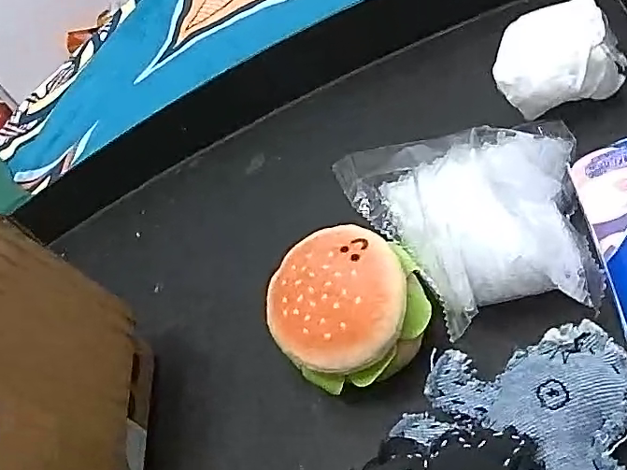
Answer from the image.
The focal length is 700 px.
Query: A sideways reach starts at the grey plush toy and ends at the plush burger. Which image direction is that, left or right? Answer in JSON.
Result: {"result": "left"}
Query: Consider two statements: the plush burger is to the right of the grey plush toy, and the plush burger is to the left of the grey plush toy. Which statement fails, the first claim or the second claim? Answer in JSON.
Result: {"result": "the first claim"}
